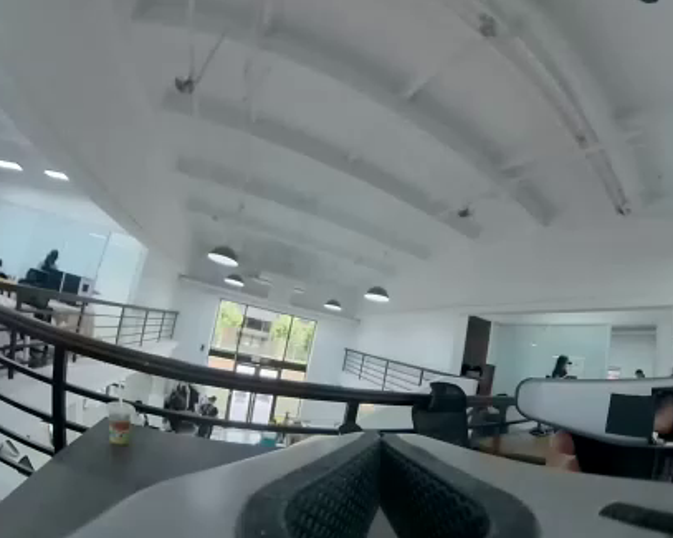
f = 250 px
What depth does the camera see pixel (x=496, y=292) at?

4.1 m

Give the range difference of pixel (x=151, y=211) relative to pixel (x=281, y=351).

-2.8 m

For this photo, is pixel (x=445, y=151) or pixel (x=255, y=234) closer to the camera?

Pixel (x=445, y=151)

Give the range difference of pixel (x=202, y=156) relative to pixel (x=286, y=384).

3.0 m

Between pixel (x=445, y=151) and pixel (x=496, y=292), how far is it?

2.8 m

